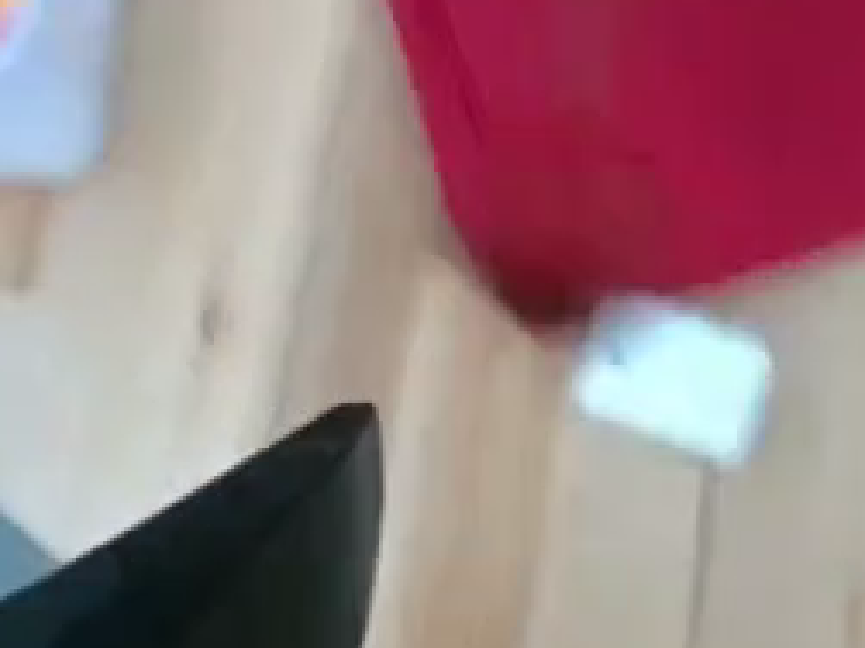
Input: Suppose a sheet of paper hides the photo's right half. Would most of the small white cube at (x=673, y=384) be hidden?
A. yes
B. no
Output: A
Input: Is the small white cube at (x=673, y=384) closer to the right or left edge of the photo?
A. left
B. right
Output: B
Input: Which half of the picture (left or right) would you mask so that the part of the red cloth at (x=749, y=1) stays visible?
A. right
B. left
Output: B
